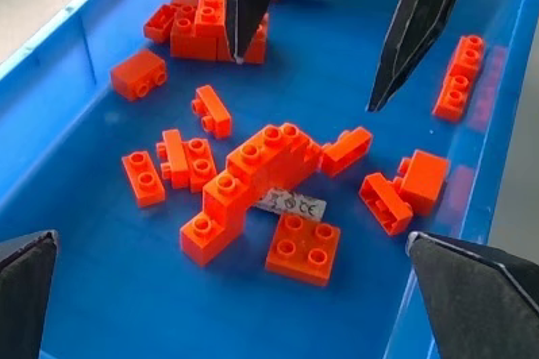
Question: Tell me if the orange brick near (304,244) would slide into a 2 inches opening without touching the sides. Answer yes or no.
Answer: Yes.

